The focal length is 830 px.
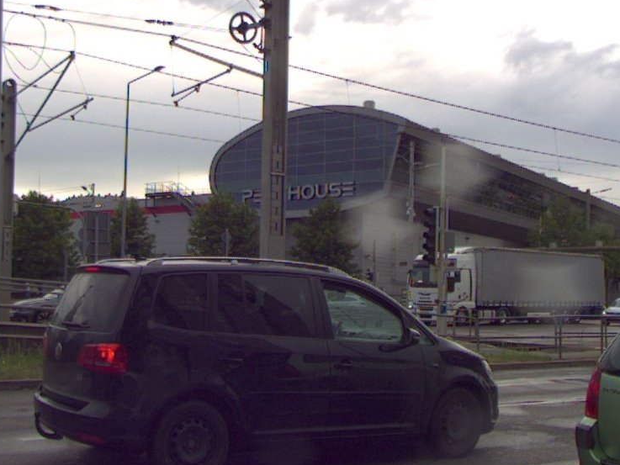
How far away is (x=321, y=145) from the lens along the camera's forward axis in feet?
252

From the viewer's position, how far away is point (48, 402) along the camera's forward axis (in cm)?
538

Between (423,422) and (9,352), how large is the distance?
11.8ft

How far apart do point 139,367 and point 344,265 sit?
201ft

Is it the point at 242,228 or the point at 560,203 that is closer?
the point at 242,228

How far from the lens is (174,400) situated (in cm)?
596

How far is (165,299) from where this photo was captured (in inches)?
241

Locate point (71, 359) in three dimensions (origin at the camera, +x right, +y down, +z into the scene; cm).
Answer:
(-162, 82, 544)

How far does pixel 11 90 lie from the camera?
80.3 feet

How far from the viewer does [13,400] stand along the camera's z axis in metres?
5.79

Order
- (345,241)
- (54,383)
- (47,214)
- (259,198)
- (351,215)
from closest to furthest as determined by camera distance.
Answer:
(54,383), (259,198), (345,241), (47,214), (351,215)

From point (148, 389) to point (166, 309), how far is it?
584mm

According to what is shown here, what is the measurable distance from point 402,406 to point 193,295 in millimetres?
2199

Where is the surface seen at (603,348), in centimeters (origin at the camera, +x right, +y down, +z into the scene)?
(177, 69, 524)

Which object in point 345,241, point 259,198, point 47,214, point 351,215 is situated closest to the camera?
point 259,198

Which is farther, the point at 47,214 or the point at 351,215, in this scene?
the point at 351,215

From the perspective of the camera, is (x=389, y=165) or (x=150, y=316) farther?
(x=389, y=165)

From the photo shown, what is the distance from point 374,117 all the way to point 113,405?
69.5 meters

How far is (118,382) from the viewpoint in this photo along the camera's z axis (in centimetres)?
561

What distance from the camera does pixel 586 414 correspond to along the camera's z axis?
17.7ft

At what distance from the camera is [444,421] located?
7.38 metres

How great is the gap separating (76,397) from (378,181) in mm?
68321

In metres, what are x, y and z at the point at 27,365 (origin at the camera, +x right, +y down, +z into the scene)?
(-1.95, 0.88, 5.50)
